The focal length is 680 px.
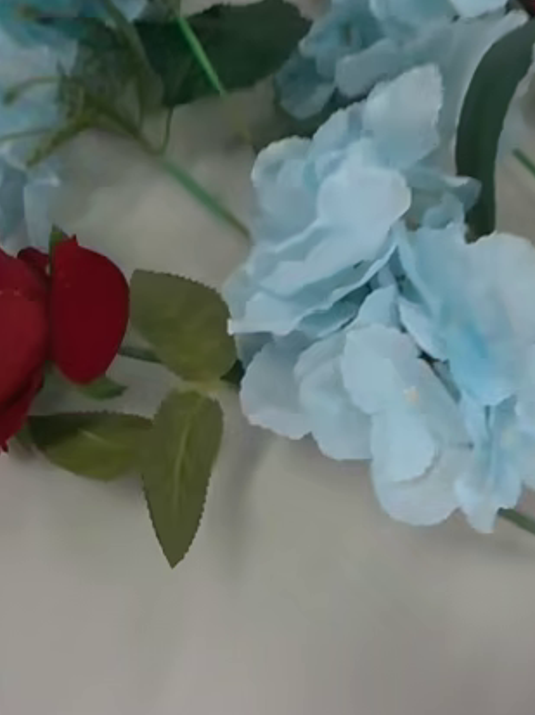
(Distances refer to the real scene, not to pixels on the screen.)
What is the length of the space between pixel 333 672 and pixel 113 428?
12.6 cm

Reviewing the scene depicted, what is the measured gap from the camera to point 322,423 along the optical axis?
22.4 centimetres

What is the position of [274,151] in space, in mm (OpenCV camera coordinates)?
(3, -85, 275)

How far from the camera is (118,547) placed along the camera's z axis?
0.886 ft

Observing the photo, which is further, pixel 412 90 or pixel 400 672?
pixel 400 672

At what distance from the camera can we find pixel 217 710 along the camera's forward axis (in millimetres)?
255

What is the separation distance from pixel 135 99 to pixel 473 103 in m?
0.162

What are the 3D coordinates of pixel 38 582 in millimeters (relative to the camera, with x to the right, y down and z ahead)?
(-85, 84, 263)

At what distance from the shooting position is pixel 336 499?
28.6cm

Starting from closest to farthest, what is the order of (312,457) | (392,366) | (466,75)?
(392,366)
(466,75)
(312,457)

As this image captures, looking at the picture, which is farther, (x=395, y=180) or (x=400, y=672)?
(x=400, y=672)

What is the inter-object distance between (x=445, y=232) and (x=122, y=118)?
0.578 feet

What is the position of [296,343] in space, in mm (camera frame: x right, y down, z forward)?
(10, -5, 237)

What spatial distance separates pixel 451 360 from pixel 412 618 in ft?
0.402

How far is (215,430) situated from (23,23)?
0.596ft

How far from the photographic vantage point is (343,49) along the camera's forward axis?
1.008 ft

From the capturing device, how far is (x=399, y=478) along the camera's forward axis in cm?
21.6

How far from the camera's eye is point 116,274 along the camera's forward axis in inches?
9.19

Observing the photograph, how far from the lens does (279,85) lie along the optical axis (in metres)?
0.344

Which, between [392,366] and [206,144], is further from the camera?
[206,144]

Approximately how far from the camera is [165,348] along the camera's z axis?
245mm

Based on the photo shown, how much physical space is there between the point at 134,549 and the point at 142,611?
2.3cm

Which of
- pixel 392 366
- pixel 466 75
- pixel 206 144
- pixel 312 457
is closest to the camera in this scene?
pixel 392 366
